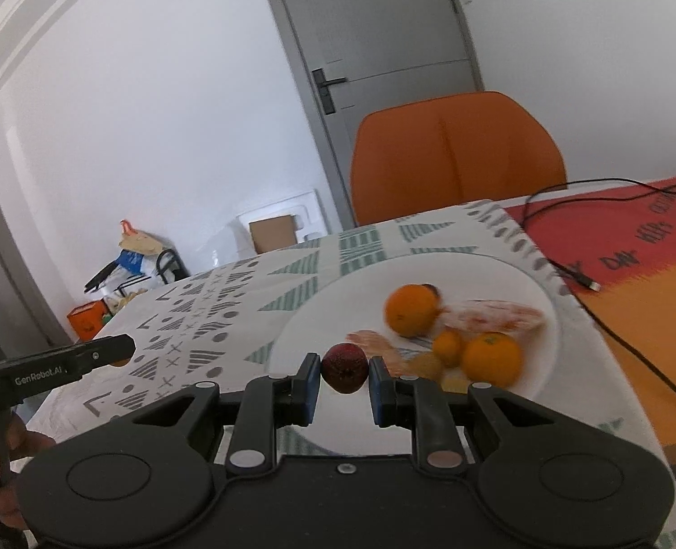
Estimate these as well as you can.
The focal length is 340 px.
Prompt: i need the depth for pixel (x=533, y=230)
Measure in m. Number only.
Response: 0.37

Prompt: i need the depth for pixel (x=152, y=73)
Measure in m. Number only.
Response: 1.38

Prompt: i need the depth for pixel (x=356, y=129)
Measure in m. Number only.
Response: 1.52

